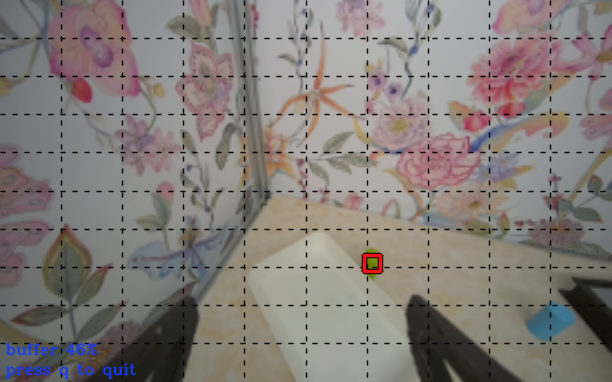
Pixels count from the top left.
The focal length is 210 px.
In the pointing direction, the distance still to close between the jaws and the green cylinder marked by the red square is 9.3 inches.
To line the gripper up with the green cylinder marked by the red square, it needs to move 5.1 inches right.
